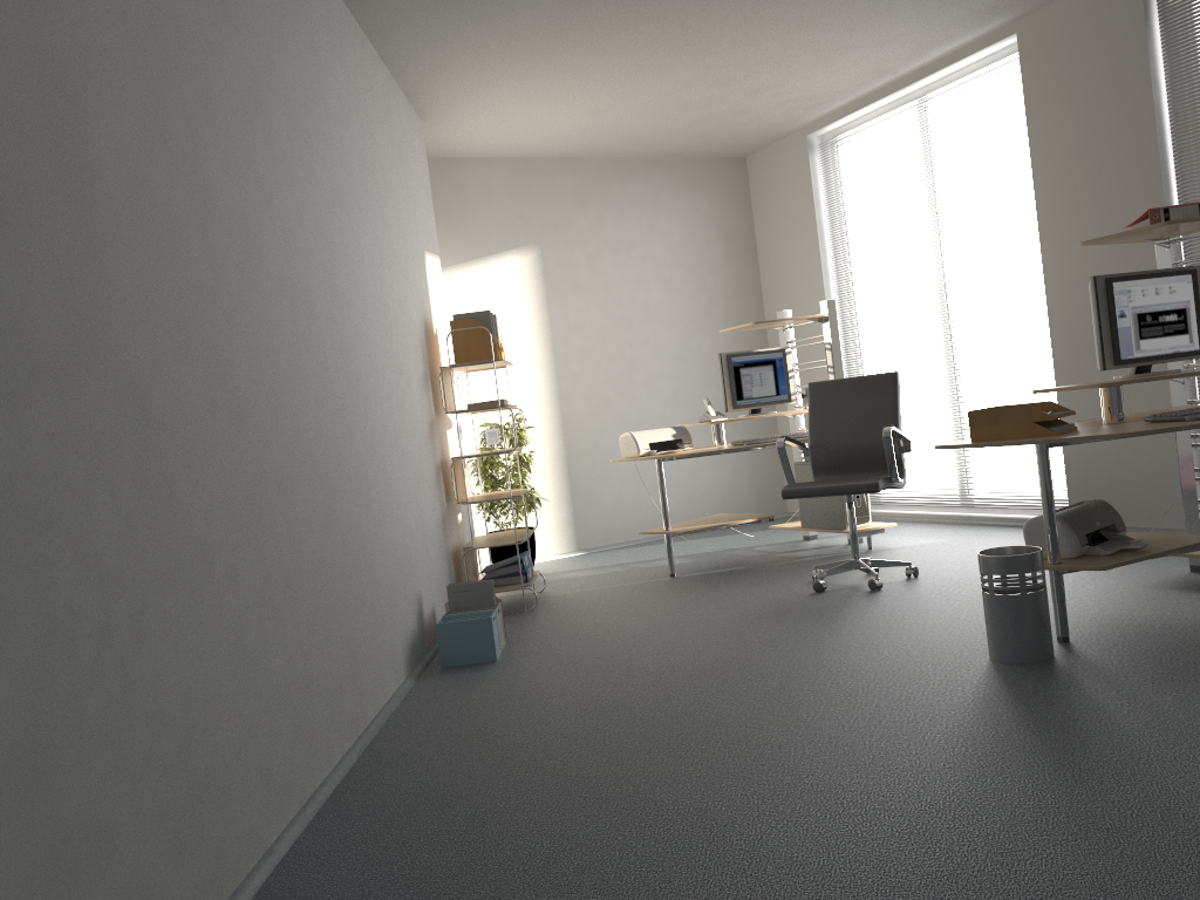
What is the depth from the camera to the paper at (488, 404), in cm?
602.8
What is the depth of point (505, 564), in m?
5.896
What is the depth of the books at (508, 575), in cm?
594.7
